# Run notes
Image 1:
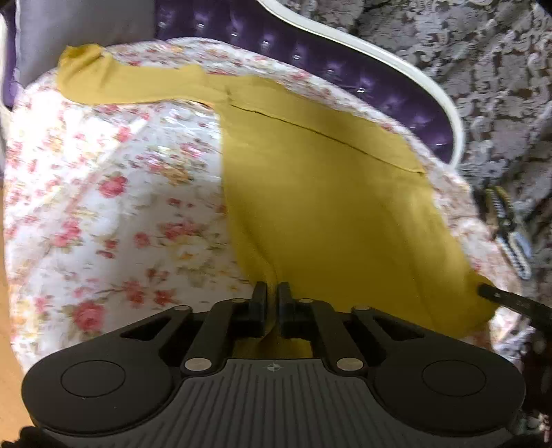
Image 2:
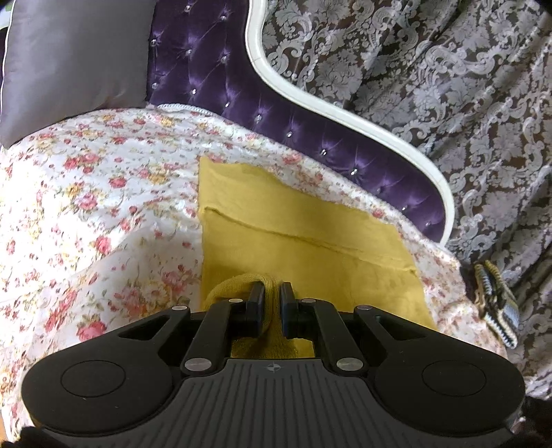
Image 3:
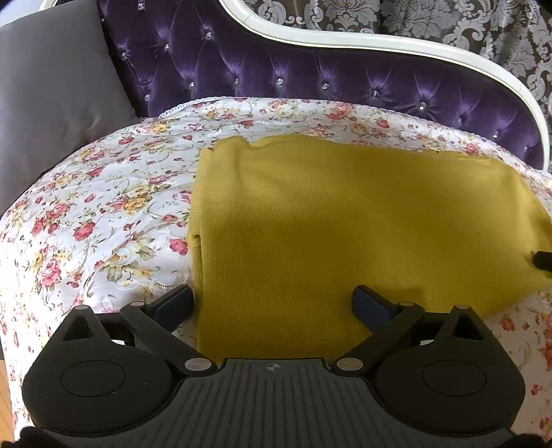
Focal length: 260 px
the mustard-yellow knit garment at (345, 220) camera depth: 18.2 cm
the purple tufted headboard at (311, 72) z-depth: 42.4 cm
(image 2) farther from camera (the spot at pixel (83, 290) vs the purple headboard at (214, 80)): The purple headboard at (214, 80)
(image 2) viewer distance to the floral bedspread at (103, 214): 24.5 cm
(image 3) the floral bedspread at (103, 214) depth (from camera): 20.5 cm
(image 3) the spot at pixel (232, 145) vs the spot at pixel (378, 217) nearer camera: The spot at pixel (378, 217)
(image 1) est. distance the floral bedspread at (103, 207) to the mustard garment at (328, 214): 20.1 cm
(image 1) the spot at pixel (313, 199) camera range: 25.9 cm
